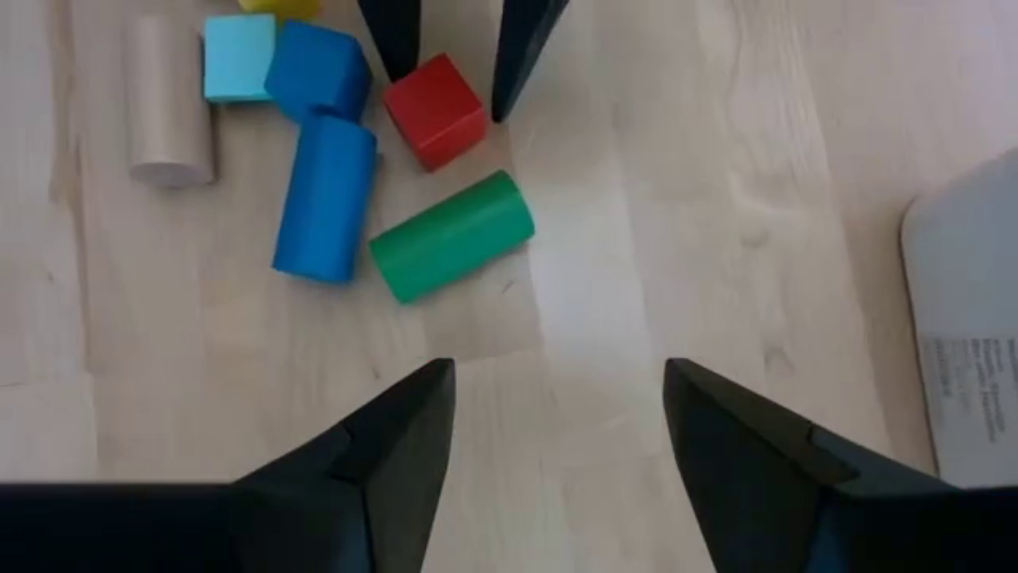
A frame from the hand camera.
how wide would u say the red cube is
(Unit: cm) 3.3 cm
